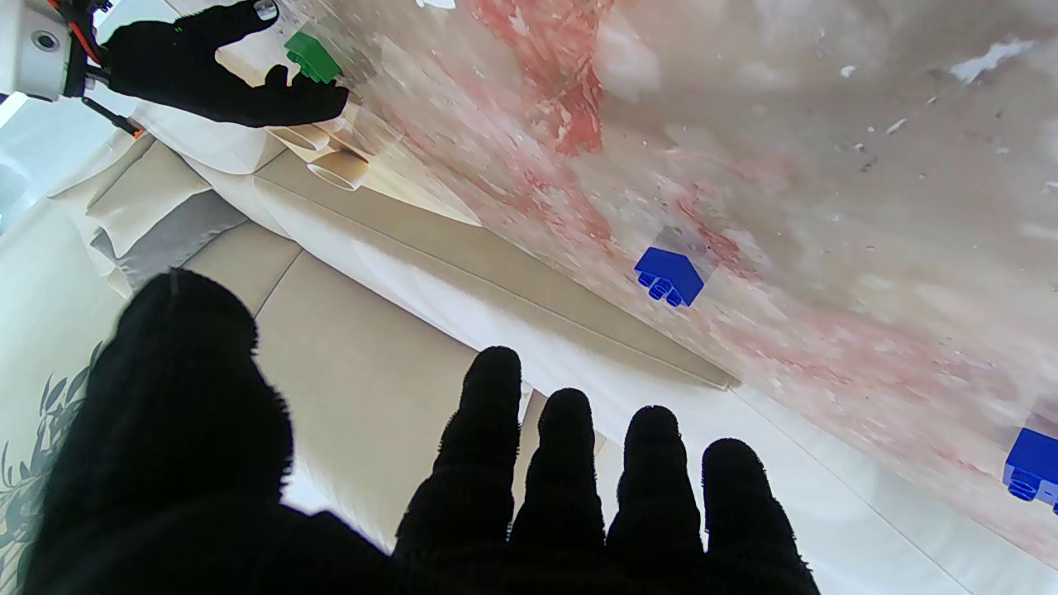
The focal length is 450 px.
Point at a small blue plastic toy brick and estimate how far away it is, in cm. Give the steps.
Position in the image: (670, 278)
Endpoints: (641, 257), (696, 297)
Apparent size = √((696 − 641)² + (297 − 257)²) = 68 px
Actual size ≈ 4.2 cm
Distance from the camera = focal length × actual size / apparent size = 450 × 4.2 / 68 = 27.8 cm
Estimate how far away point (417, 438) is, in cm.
49.9
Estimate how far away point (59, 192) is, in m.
0.816
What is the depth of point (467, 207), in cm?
51.5
